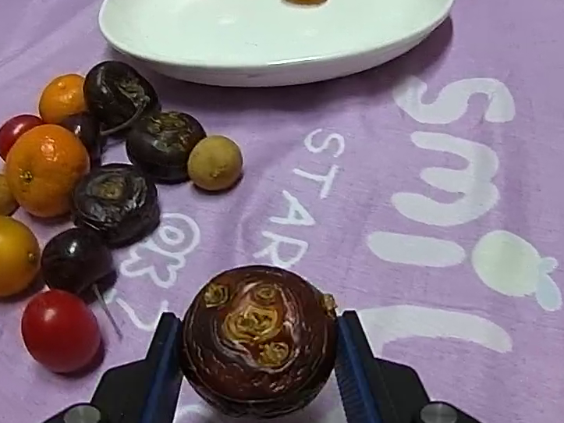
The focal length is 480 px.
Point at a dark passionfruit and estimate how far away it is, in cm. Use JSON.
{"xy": [258, 350], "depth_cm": 10.7}
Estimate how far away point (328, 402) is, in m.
0.152
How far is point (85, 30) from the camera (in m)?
0.370
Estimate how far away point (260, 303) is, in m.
0.113
